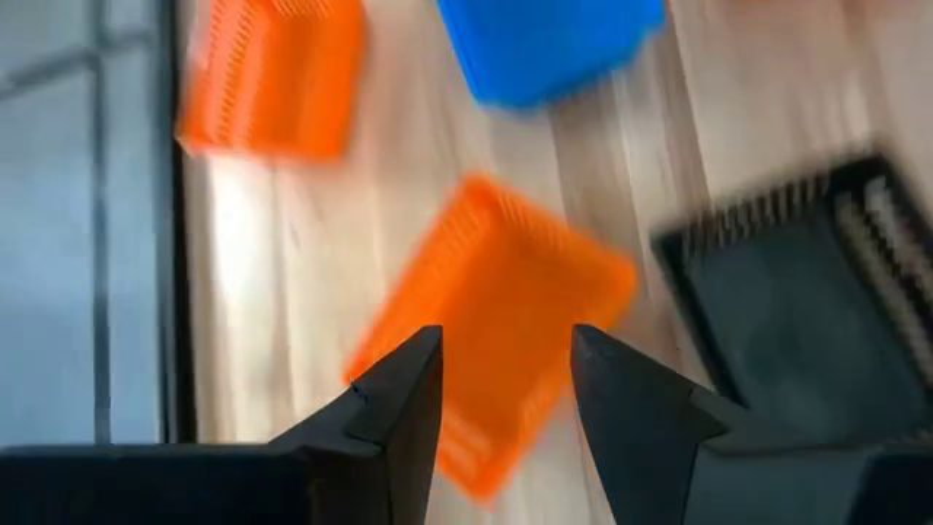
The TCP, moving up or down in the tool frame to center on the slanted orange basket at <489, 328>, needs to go 9 centimetres down.
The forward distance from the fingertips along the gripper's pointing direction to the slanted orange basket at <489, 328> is 19 centimetres.
